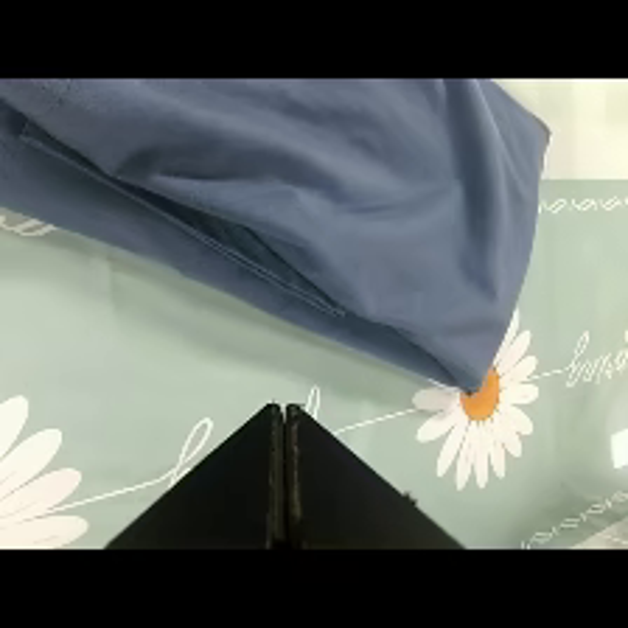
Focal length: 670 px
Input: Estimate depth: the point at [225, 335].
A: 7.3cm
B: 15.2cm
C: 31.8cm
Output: C
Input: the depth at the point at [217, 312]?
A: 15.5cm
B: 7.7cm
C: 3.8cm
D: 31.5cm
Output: D
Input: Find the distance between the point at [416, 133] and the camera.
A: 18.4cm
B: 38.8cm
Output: B
